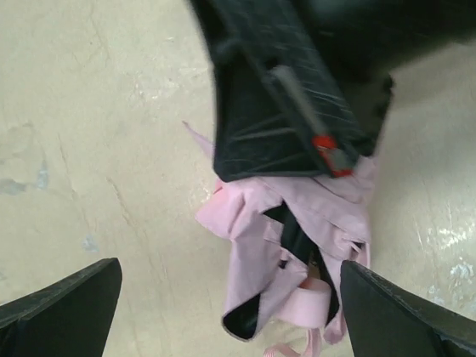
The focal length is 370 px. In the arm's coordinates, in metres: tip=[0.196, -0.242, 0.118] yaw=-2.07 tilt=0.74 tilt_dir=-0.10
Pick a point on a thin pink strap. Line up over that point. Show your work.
Thin pink strap: pixel (280, 348)
Spot straight below the gripper: (270, 232)
Error right in the image ~ -0.005 m (as if seen from straight overhead; perspective puts the point's pixel right of the landing spot)
Error up in the image ~ -0.102 m
Image right, in the arm's axes = (cos(yaw), sin(yaw)) = (cos(-2.07), sin(-2.07)) = (-0.479, -0.878)
Image up, in the arm's axes = (-sin(yaw), cos(yaw)) = (0.878, -0.479)
Move = error right * image right + error up * image up = -0.005 * (-0.479, -0.878) + (-0.102) * (0.878, -0.479) = (-0.087, 0.053) m
New position = tip + move = (0.196, -0.242) + (-0.087, 0.053) = (0.109, -0.189) m
Distance to move = sqrt((-0.087)**2 + 0.053**2) = 0.102 m
Already lined up (within 0.02 m)? 0.102 >= 0.02, so no
